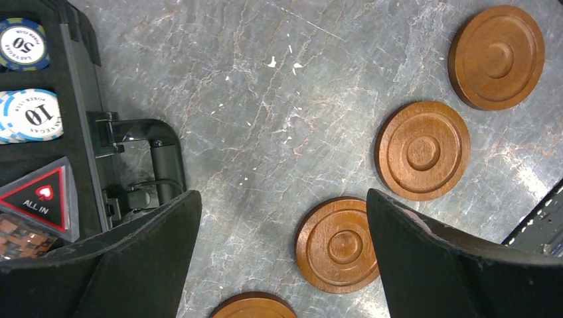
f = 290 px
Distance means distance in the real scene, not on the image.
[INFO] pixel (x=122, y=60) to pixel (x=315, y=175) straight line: 21.4 cm
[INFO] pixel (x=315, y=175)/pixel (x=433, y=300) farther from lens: pixel (x=315, y=175)
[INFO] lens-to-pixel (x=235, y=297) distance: 30.7 cm
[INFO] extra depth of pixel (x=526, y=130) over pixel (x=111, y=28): 8.1 cm
